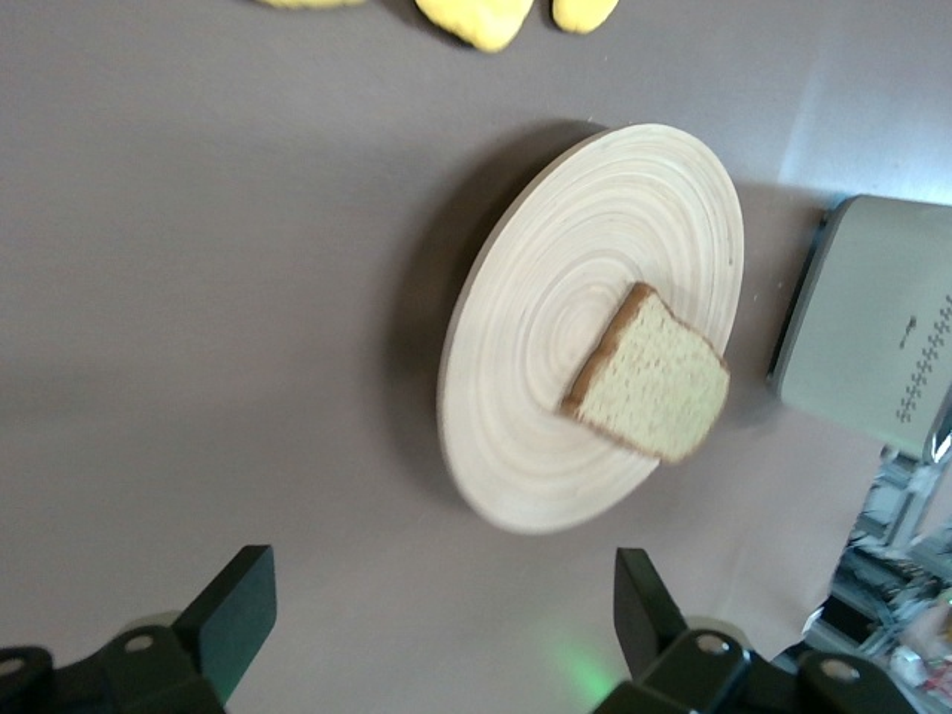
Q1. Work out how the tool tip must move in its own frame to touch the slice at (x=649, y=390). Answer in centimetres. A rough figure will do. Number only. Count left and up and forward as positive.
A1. -14, 2, 29

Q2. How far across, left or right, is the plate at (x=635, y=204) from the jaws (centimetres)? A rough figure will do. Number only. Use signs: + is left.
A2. -12

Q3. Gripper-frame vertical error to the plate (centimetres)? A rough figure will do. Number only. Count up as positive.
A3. 15

